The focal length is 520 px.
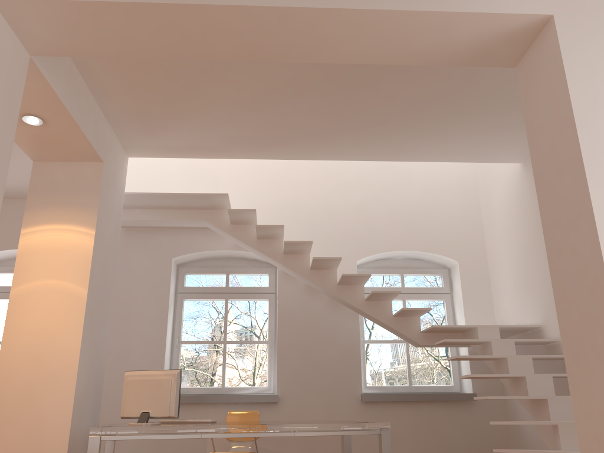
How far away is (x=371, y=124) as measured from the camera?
195 inches

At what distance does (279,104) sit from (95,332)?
8.43 feet

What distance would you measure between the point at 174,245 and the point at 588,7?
5.00m

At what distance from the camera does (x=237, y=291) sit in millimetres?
6710

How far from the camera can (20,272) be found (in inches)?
173

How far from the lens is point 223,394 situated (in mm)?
6313

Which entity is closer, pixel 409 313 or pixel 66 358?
pixel 66 358

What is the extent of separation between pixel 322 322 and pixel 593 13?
4306mm

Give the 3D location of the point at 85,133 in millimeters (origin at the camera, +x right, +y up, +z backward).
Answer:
(-1777, 761, -4287)

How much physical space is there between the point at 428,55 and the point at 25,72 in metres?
2.54

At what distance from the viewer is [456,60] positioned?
3401 millimetres

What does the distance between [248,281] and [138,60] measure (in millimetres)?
5058

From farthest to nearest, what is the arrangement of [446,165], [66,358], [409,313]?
1. [446,165]
2. [409,313]
3. [66,358]

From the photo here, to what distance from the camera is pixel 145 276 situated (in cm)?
638

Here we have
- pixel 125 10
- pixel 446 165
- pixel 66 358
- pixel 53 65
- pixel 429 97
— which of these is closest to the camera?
pixel 125 10

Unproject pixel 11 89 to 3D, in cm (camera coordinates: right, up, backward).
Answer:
(-171, 81, -309)

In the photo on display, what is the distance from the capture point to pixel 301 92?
14.6 feet

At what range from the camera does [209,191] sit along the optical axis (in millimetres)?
6786

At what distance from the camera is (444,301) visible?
682 centimetres

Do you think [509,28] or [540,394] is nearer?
[509,28]

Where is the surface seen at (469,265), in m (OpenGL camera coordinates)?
(2.12, -0.49, -6.64)

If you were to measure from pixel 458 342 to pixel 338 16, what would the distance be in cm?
334

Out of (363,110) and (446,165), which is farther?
(446,165)
